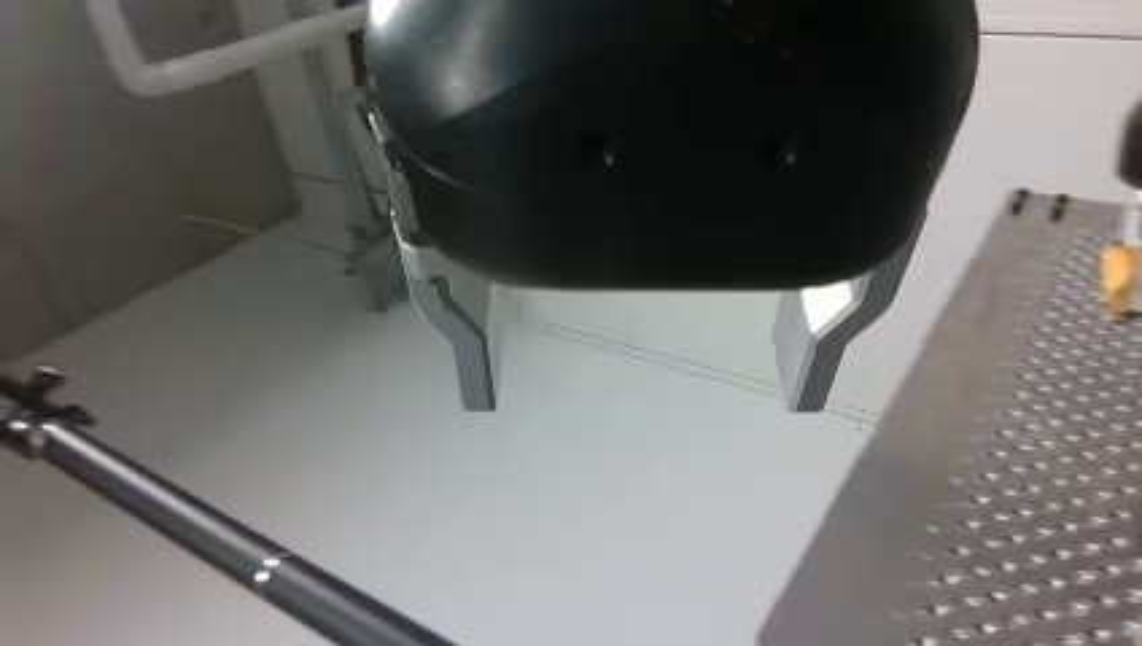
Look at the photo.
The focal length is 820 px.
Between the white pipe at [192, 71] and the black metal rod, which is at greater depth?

The white pipe.

